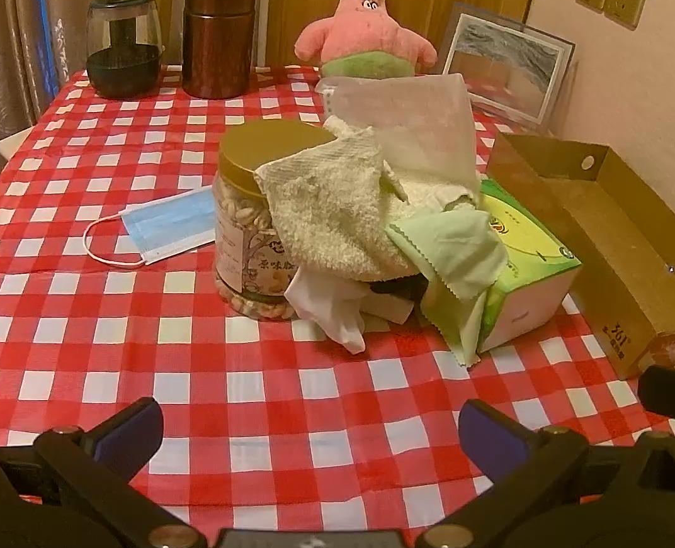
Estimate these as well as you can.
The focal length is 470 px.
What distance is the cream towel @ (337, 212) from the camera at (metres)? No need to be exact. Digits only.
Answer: 0.31
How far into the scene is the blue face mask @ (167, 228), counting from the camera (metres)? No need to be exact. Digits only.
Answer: 0.44
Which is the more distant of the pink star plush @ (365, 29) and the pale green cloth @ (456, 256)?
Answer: pink star plush
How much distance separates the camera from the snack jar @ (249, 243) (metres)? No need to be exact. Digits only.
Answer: 0.33
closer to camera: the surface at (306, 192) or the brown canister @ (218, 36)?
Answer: surface at (306, 192)
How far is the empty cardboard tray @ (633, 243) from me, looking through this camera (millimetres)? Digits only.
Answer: 532
